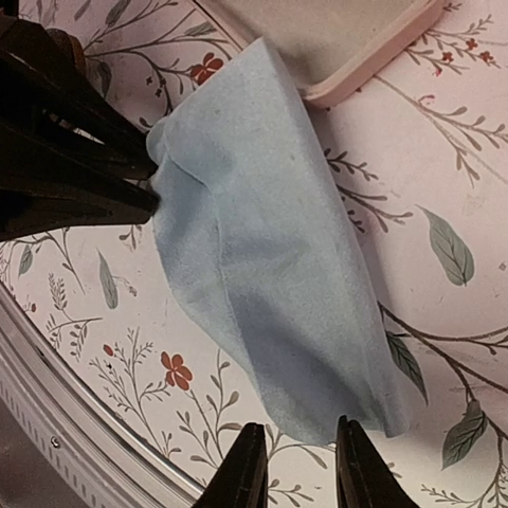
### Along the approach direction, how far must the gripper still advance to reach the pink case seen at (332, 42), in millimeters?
70 mm.

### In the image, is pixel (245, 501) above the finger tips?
No.

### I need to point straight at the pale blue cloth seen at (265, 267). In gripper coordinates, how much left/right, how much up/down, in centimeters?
Left by 1.2 cm, up by 3.0 cm.

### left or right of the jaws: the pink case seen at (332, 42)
Right.

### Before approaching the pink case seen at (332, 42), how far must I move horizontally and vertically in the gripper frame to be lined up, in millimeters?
Right by 12 mm, up by 106 mm.

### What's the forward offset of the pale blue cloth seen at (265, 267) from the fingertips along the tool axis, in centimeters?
4.6 cm.

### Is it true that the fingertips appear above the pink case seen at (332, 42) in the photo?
No.

